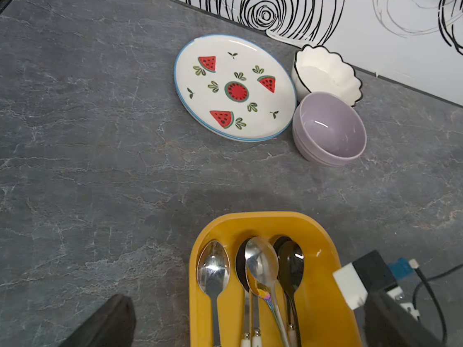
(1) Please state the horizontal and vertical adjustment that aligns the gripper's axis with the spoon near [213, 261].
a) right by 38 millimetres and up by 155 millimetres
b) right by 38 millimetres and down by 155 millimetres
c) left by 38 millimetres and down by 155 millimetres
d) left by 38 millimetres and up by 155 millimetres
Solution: c) left by 38 millimetres and down by 155 millimetres
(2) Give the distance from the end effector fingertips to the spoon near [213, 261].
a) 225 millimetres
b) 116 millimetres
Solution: a) 225 millimetres
